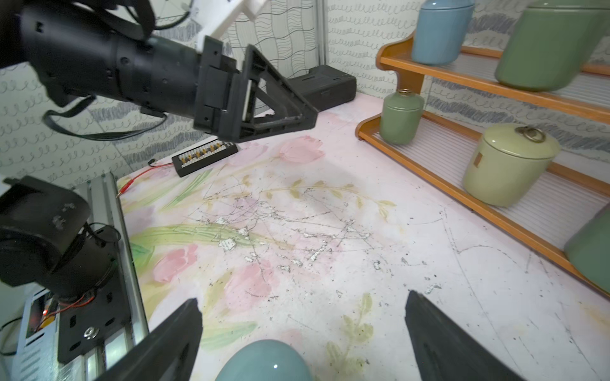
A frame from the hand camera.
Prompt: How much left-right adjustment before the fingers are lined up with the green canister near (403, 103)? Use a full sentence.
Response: Lining my fingers up with the green canister near (403, 103) takes a sideways move of 18.8 centimetres to the right.

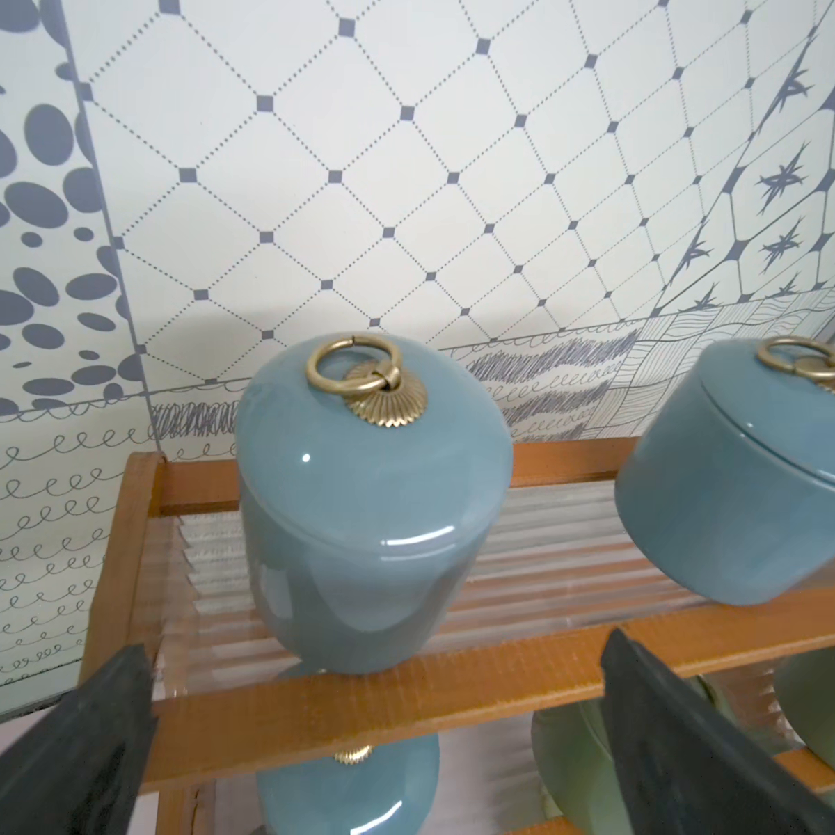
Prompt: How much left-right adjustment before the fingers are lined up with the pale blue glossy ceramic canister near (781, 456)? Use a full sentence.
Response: Lining my fingers up with the pale blue glossy ceramic canister near (781, 456) takes a sideways move of 12.8 centimetres to the right.

